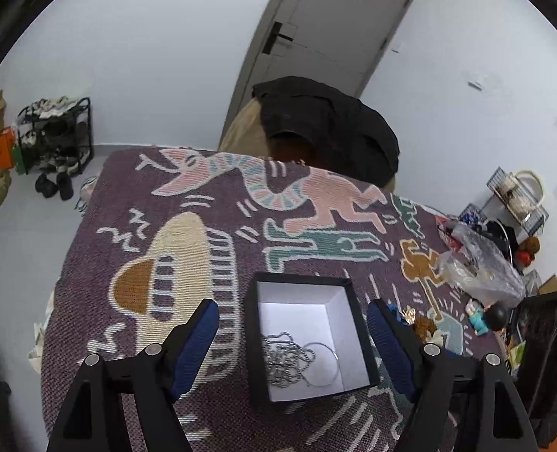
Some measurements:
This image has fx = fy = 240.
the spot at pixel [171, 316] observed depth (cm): 20.1
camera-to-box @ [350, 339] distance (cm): 20.9
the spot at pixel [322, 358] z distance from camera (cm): 21.7
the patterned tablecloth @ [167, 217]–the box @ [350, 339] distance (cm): 26.3
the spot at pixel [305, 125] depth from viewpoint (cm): 54.7
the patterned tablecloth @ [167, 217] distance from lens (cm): 28.5
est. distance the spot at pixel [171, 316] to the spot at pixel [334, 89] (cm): 71.1
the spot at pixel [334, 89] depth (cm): 61.9
